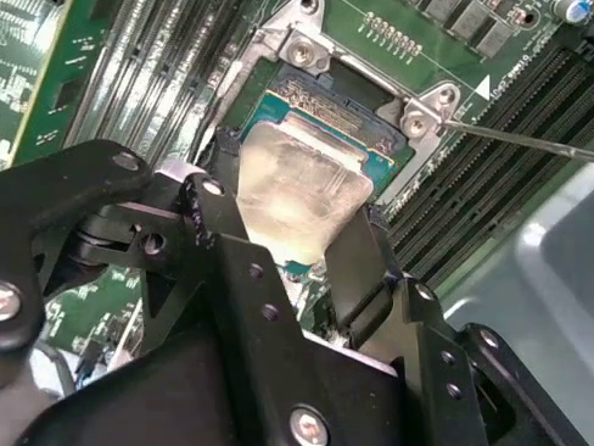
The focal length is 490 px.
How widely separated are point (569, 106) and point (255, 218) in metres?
0.113

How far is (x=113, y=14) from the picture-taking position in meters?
0.138

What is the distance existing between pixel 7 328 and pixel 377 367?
0.065 metres

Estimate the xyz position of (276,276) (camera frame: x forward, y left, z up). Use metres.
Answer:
(0.089, 0.004, -0.010)

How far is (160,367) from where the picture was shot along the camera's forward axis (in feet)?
0.217

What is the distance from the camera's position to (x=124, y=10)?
5.55 inches

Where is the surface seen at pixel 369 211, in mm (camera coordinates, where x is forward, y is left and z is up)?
(151, -22, 4)

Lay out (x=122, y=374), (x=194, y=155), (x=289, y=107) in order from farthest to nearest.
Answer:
(x=194, y=155), (x=289, y=107), (x=122, y=374)

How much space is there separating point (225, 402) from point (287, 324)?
0.017 m

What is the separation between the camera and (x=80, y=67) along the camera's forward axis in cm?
13.9

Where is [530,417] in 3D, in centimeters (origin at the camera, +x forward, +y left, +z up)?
(9.8, -4.6, -3.8)

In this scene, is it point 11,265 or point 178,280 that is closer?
point 11,265

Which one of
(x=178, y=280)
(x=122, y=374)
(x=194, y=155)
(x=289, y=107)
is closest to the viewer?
(x=122, y=374)

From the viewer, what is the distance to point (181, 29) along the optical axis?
147mm

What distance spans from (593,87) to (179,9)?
0.136m

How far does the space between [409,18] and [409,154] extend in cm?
4.7

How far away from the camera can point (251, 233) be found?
0.503 ft

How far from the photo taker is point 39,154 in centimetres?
14.7

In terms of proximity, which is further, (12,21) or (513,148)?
(513,148)

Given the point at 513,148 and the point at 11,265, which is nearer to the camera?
the point at 11,265

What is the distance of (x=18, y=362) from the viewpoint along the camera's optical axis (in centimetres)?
5.8

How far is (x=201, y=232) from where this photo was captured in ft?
0.314

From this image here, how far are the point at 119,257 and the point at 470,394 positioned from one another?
7.3 centimetres
